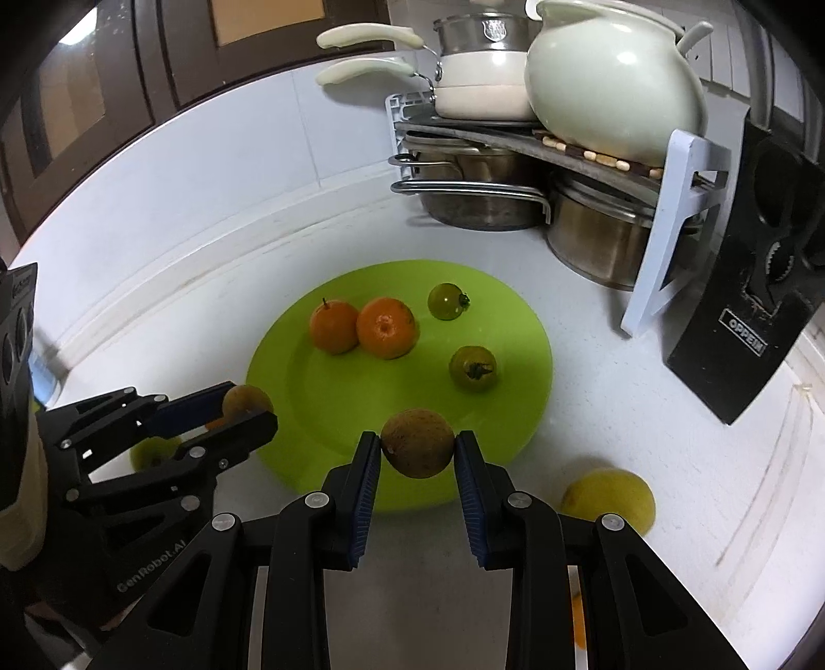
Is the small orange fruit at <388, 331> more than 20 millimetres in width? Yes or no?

yes

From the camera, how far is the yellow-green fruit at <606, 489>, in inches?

4.5 inches

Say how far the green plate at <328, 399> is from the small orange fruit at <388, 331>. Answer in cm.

6.3 centimetres

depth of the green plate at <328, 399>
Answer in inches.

8.5 inches

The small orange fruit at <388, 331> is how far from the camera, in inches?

8.4 inches

